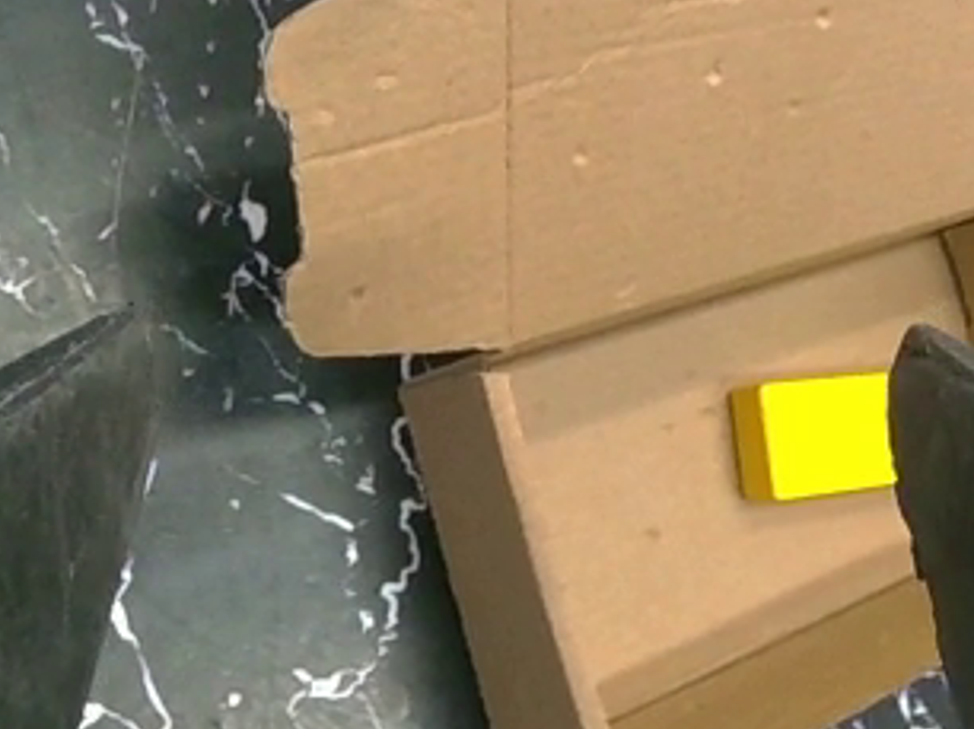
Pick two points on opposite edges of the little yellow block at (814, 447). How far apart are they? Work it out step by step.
Physical span ≈ 2.8 cm
Endpoints: (807, 381), (819, 495)
Apparent span = sqrt((819 - 807)^2 + (495 - 381)^2) = 115 px
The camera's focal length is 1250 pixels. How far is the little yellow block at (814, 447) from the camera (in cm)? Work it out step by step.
Depth = focal length * physical span / apparent span = 1250 * 2.8 / 115 = 30.4 cm
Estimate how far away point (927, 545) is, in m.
0.134
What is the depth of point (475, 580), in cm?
26.6
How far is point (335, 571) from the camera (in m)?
0.272
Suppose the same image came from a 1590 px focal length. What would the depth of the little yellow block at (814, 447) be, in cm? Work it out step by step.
Depth = focal length * physical span / apparent span = 1590 * 2.8 / 115 = 38.7 cm
